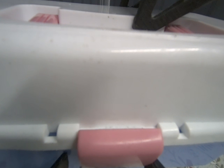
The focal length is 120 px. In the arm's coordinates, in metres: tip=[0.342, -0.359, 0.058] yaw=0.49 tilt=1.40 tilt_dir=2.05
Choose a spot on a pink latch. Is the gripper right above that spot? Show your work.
Pink latch: pixel (119, 148)
Where the gripper would land: (105, 159)
Offset right in the image ≈ 0.007 m
Offset up in the image ≈ -0.010 m (measured parallel to the ground, though from here the point appears above the landing spot)
Image right, in the arm's axes = (cos(yaw), sin(yaw)) = (cos(0.49), sin(0.49)) = (0.882, 0.471)
Image up, in the arm's axes = (-sin(yaw), cos(yaw)) = (-0.471, 0.882)
Move = offset right * image right + offset up * image up = 0.007 * (0.882, 0.471) + (-0.010) * (-0.471, 0.882) = (0.011, -0.006) m
New position = tip + move = (0.342, -0.359) + (0.011, -0.006) = (0.353, -0.365) m
Distance to move = sqrt(0.011^2 + (-0.006)^2) = 0.013 m
Lined up (within 0.02 m)? 0.013 < 0.02, so yes
